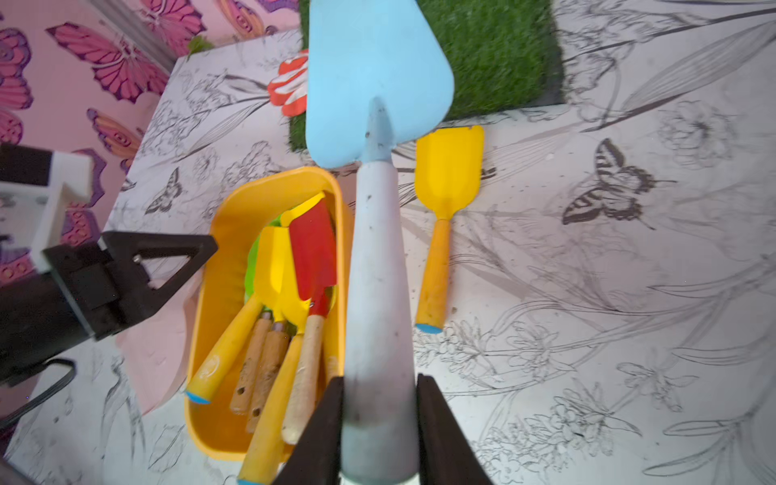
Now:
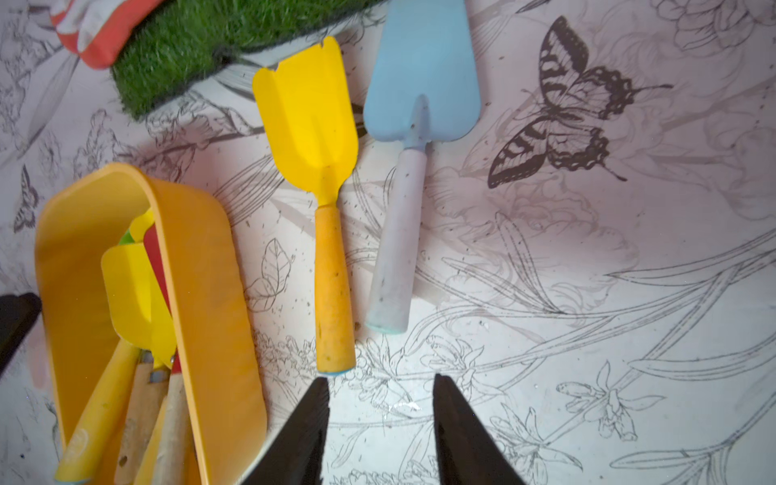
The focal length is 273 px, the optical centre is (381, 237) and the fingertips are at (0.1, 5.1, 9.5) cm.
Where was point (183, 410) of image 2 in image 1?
[319, 340]
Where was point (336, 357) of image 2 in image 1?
[436, 316]
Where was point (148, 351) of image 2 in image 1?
[268, 311]
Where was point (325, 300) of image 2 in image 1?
[434, 278]
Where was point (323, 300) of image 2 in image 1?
[433, 278]
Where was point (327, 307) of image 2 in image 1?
[435, 283]
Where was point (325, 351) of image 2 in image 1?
[428, 310]
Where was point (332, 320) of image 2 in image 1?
[438, 291]
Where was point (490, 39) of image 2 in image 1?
[563, 142]
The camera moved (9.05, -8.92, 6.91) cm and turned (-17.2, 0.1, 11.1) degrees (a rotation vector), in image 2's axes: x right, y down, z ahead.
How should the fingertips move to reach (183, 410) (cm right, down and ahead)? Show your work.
Same point in image 1: (319, 340)
Lens distortion: small
Corrected for the turn = (319, 340) rotated by (17.2, -0.1, -11.1) degrees = (335, 263)
Disparity in x = 335 - 183 = 152 px
Pixels from centre = 335 - 381 = -46 px
Depth = (focal length * move right - pixels from centre * move ahead) / disparity = (273 * 9.05 - (-46) * 6.91) / 152 = (2470.65 - (-317.86)) / 152 = 2788.51 / 152 = 18.3 cm
Right of the camera ~ -13.3 cm
Down from the camera ~ 10.8 cm
Offset = (right, down, depth) - fingertips = (-13.3, 10.8, 18.3) - (0.1, 5.1, 9.5) = (-13.4, 5.7, 8.8) cm
Would the fingertips close on that exact spot? no
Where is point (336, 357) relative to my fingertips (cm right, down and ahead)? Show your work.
Same point in image 1: (436, 316)
Lens distortion: small
Corrected for the turn = (436, 316) rotated by (17.2, -0.1, -11.1) degrees = (440, 221)
Disparity in y = 221 - 357 = -136 px
Pixels from centre = 221 - 237 = -16 px
Depth = (focal length * move down - pixels from centre * move ahead) / disparity = (273 * (-8.92) - (-16) * 6.91) / (-136) = (-2435.16 - (-110.56)) / (-136) = -2324.6 / (-136) = 17.1 cm
Right of the camera ~ -2.8 cm
Down from the camera ~ 7.0 cm
Offset = (right, down, depth) - fingertips = (-2.8, 7.0, 17.1) - (0.1, 5.1, 9.5) = (-2.9, 1.9, 7.6) cm
Would the fingertips close on that exact spot? no
